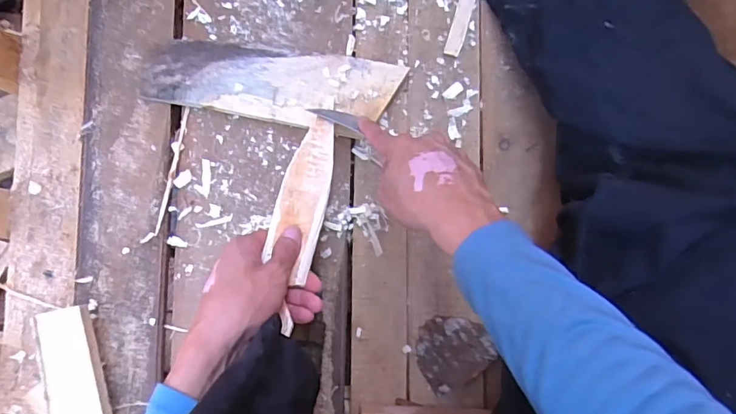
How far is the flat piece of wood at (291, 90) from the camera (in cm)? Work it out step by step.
Edges: (143, 72), (393, 97)
Physical size ~ 27.8 cm
Apparent size = sqrt((393 - 143)**2 + (97 - 72)**2) = 251 px
Focal length ~ 490 px
Depth = focal length * physical size / apparent size = 490 * 27.8 / 251 = 54.3 cm
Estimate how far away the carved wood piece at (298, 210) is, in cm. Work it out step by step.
Edges: (333, 123), (280, 316)
Physical size ~ 19.6 cm
Apparent size = sqrt((333 - 280)**2 + (316 - 123)**2) = 200 px
Depth = focal length * physical size / apparent size = 490 * 19.6 / 200 = 48.0 cm
